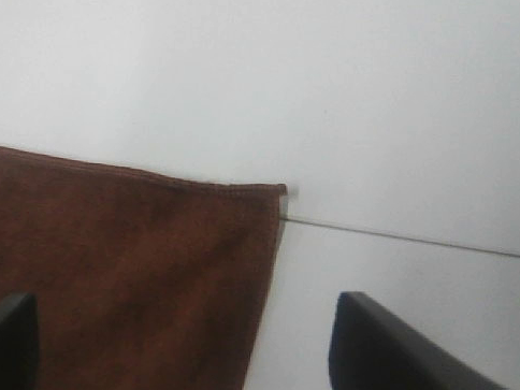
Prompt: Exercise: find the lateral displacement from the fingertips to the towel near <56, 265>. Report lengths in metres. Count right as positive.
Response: -0.055

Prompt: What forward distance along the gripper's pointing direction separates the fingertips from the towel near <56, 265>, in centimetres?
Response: 11.2

